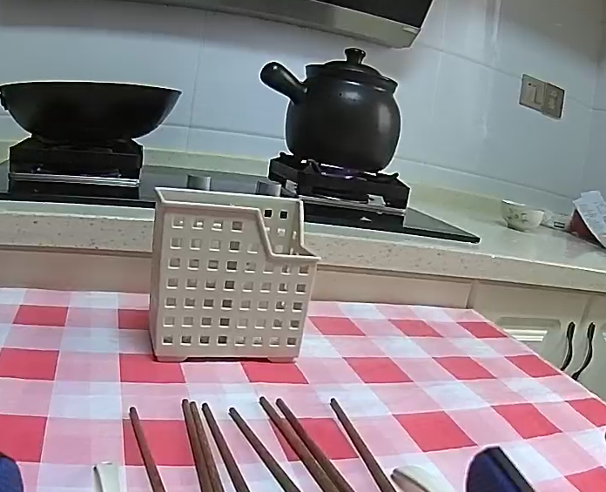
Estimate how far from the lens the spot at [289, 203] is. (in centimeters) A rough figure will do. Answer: I'd estimate 55 centimeters.
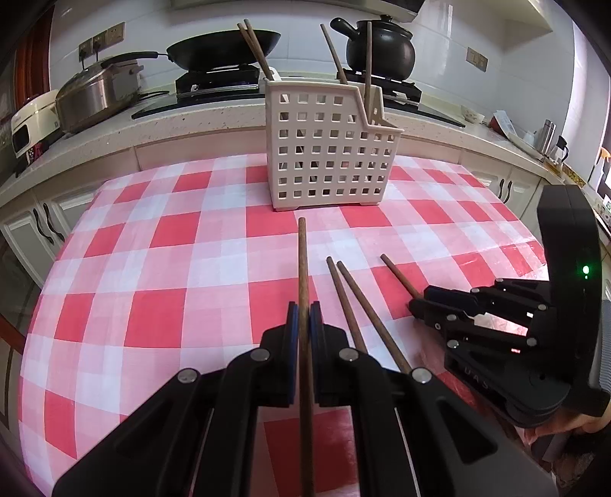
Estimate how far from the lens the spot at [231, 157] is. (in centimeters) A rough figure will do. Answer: I'd estimate 38 centimeters.
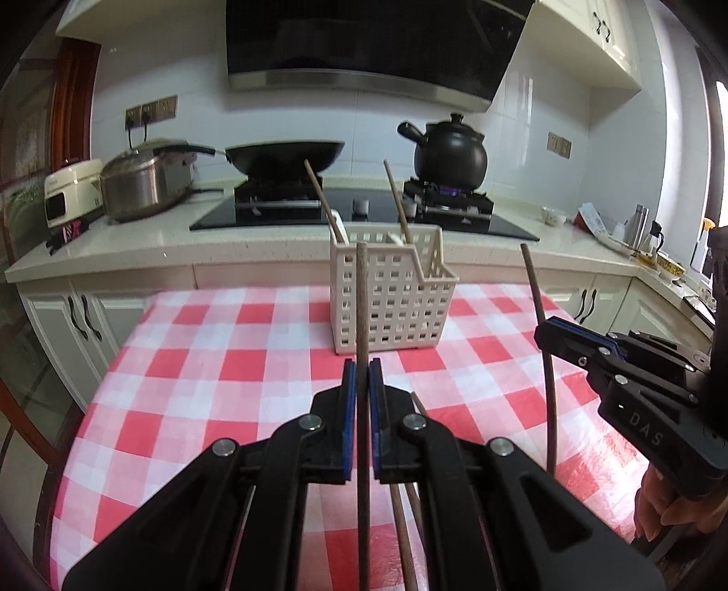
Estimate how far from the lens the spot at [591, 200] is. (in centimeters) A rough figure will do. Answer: I'd estimate 103 centimeters.
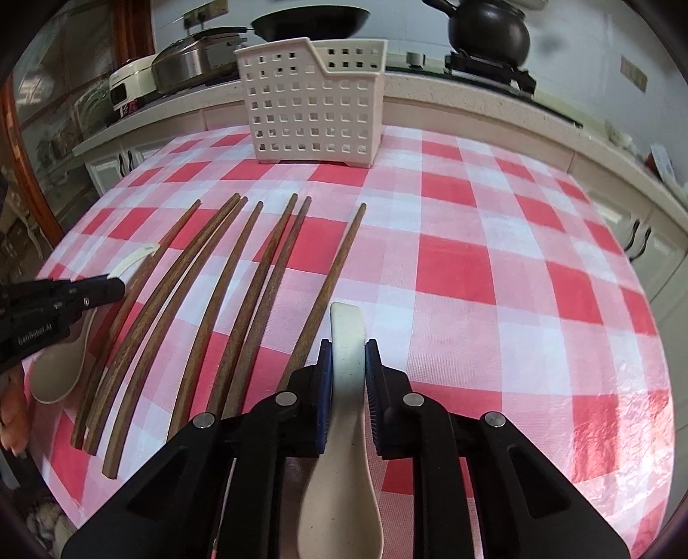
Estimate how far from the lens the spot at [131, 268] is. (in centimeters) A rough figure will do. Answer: I'd estimate 18 centimeters.
